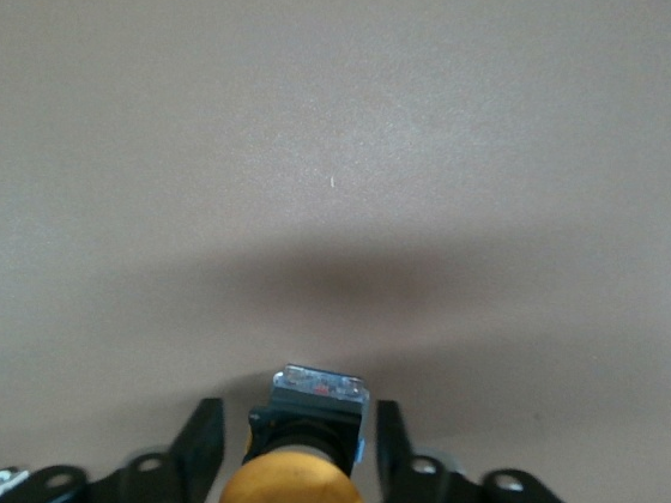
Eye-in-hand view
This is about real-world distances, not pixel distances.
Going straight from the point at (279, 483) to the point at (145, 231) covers 5 inches.
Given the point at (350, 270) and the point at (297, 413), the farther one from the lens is the point at (350, 270).
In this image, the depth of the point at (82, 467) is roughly 8 inches.
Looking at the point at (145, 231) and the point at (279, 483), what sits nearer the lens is the point at (279, 483).
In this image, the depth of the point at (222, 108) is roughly 7 inches.
